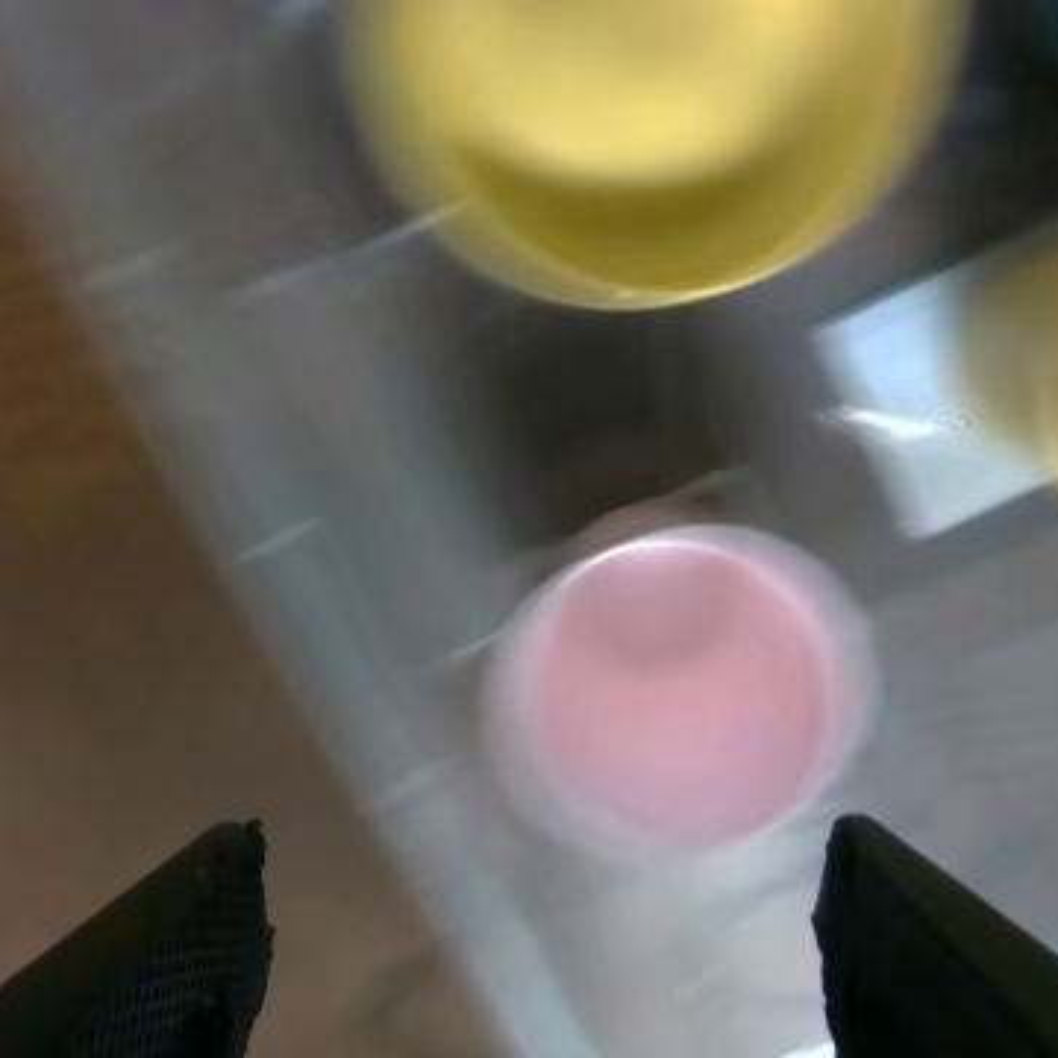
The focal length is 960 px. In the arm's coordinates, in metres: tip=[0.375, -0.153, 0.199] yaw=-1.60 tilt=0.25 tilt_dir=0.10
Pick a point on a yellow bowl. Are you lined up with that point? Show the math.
Yellow bowl: pixel (595, 245)
Spot straight below the gripper: (540, 502)
Gap right in the picture ≈ 0.013 m
Gap up in the picture ≈ 0.073 m
Picture right, in the arm's axes = (cos(yaw), sin(yaw)) = (cos(-1.60), sin(-1.60)) = (-0.029, -1.000)
Picture up, in the arm's axes = (-sin(yaw), cos(yaw)) = (1.000, -0.029)
Move = gap right · picture right + gap up · picture up = 0.013 · (-0.029, -1.000) + 0.073 · (1.000, -0.029) = (0.073, -0.015) m
Goal = tip + move = (0.375, -0.153) + (0.073, -0.015) = (0.448, -0.168) m
Length of the move = √(0.073² + (-0.015)²) = 0.075 m
Lined up (within 0.02 m)? 0.075 ≥ 0.02, so no
